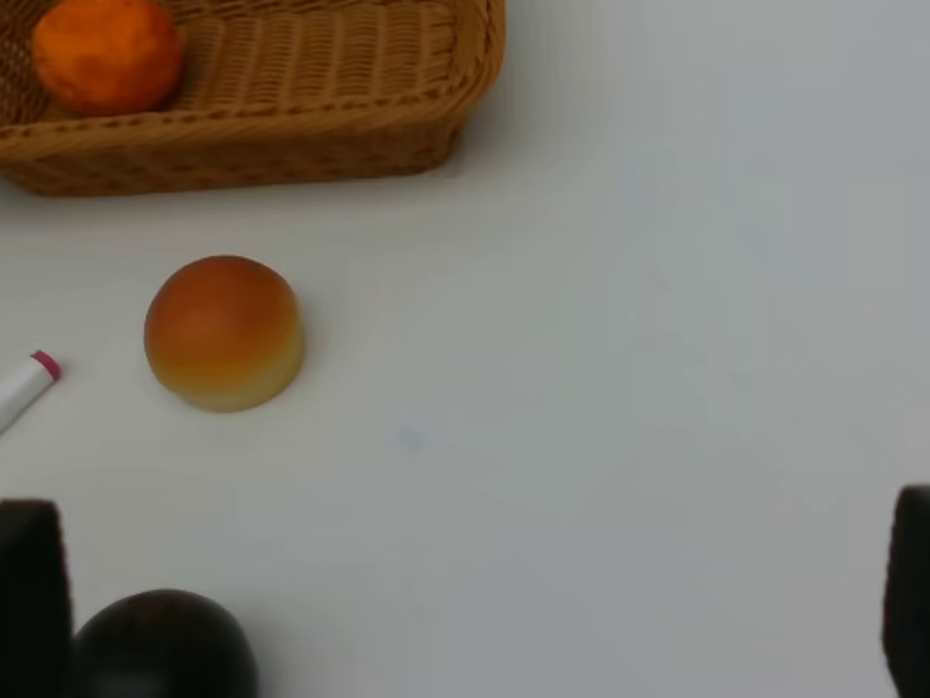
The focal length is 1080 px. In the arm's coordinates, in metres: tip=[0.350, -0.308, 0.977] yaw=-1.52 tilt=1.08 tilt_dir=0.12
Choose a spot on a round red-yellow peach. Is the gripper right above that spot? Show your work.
Round red-yellow peach: at (224, 332)
Going straight down, the gripper lands: below the picture
Error right in the picture ≈ -0.125 m
Error up in the picture ≈ 0.208 m
Picture right, in the arm's axes = (cos(yaw), sin(yaw)) = (cos(-1.52), sin(-1.52)) = (0.051, -0.999)
Picture up, in the arm's axes = (-sin(yaw), cos(yaw)) = (0.999, 0.051)
Move = error right × picture right + error up × picture up = -0.125 × (0.051, -0.999) + 0.208 × (0.999, 0.051) = (0.201, 0.135) m
Goal = tip + move = (0.350, -0.308) + (0.201, 0.135) = (0.551, -0.173) m
Length of the move = √(0.201² + 0.135²) = 0.242 m
Lined up (within 0.02 m)? 0.242 ≥ 0.02, so no
